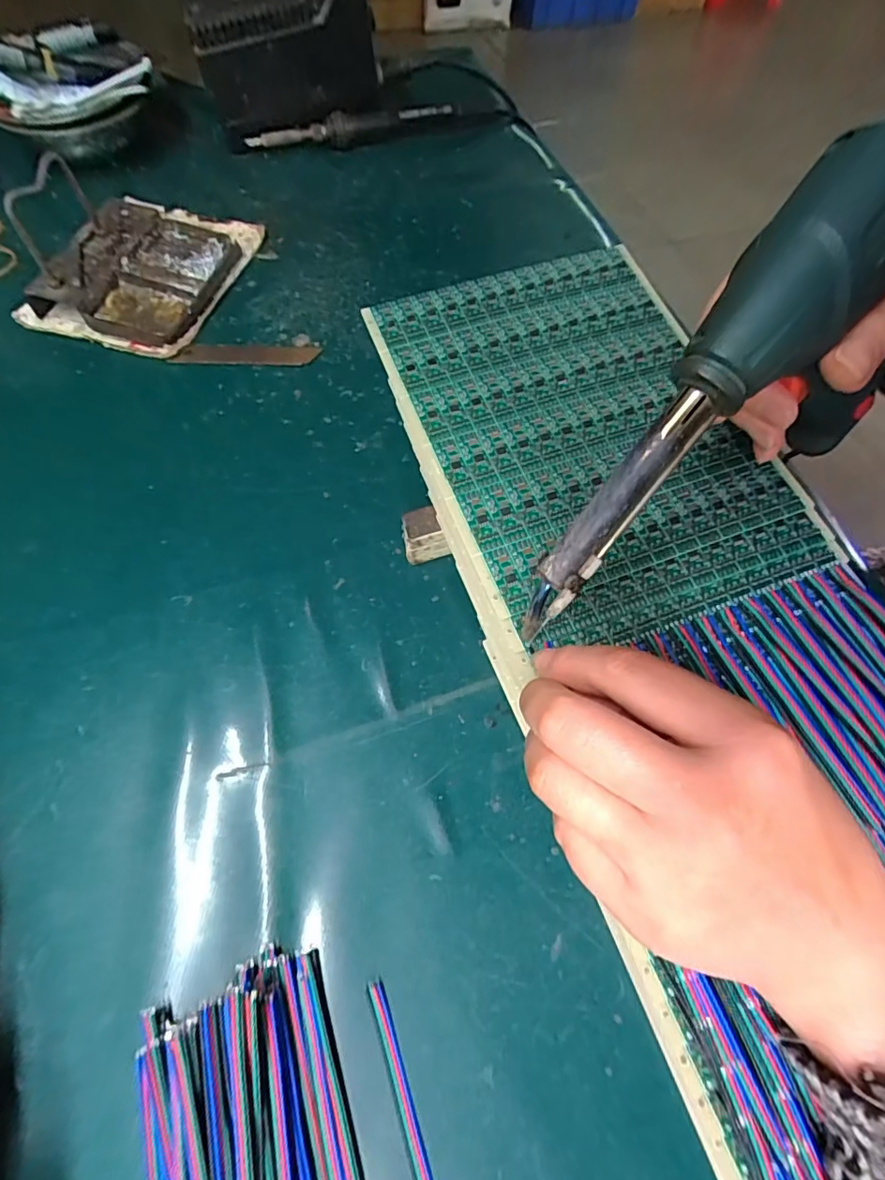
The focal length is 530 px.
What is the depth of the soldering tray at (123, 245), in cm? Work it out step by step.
Opposite edges: (3, 198), (236, 281)
Real size across the view: about 17.0 cm
Apparent size = sqrt((236 - 3)^2 + (281 - 198)^2) = 247 px
Depth = focal length * real size / apparent size = 530 * 17.0 / 247 = 36.5 cm
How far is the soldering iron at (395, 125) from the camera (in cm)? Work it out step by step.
Opposite edges: (243, 139), (516, 116)
Real size across the view: about 23.9 cm
Apparent size = sqrt((516 - 243)^2 + (139 - 116)^2) = 274 px
Depth = focal length * real size / apparent size = 530 * 23.9 / 274 = 46.2 cm
